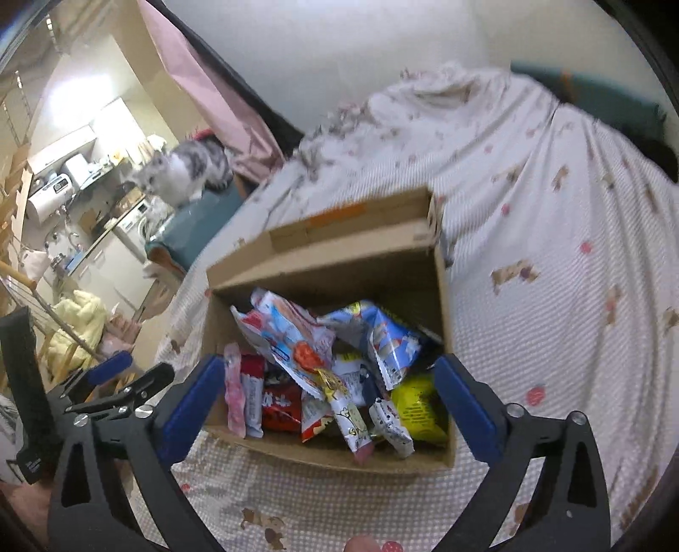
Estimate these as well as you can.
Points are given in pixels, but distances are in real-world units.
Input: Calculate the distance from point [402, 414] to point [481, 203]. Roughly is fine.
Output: Approximately 38 cm.
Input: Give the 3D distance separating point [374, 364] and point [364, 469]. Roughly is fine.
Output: Approximately 9 cm.
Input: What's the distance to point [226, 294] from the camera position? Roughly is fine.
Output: Approximately 32 cm.
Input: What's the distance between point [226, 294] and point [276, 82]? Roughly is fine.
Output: Approximately 143 cm.
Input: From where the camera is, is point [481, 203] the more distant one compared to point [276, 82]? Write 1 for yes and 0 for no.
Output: 0
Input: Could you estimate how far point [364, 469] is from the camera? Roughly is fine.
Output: Approximately 16 cm.
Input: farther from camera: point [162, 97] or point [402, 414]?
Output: Point [162, 97].
